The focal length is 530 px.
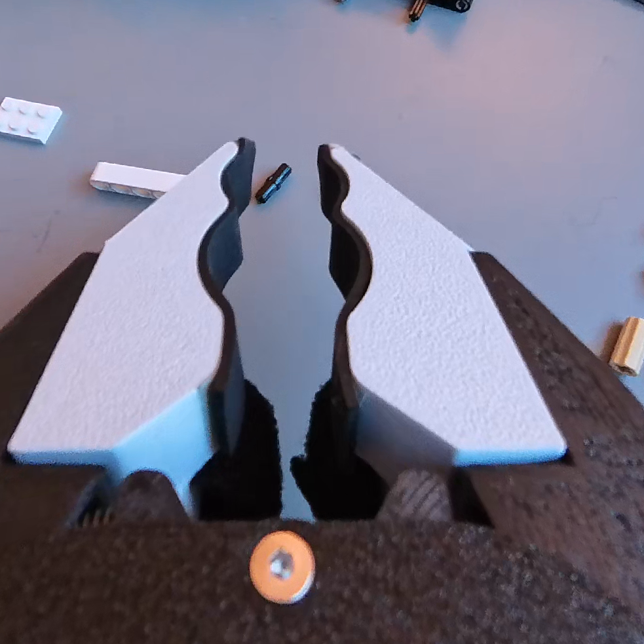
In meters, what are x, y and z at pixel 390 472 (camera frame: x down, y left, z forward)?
(0.019, -0.009, 0.079)

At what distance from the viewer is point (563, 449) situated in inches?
2.77

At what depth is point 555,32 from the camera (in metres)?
0.203

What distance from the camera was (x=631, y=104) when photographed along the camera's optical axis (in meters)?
0.193

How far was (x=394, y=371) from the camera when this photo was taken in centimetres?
7.7

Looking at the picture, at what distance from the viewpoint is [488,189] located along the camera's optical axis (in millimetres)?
184

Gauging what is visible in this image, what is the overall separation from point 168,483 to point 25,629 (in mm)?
17

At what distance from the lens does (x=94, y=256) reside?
0.092 metres

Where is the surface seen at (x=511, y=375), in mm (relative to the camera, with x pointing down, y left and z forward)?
(6, -26, 77)

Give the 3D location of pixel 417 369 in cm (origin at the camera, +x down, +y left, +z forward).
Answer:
(0.5, -1.3, 7.8)

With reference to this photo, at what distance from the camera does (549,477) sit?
6.8 centimetres

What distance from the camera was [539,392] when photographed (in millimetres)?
76

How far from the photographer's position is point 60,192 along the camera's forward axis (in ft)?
0.599
